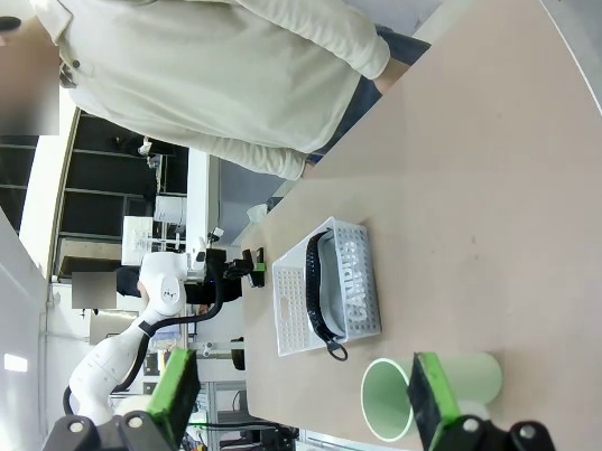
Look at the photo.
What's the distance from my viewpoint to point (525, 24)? Around 0.411 m
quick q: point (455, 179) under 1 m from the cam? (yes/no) Yes
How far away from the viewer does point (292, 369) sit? Around 0.946 m
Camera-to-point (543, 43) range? Around 0.390 m
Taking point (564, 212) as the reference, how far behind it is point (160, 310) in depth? Around 0.626 m
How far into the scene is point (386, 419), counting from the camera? Around 0.400 m
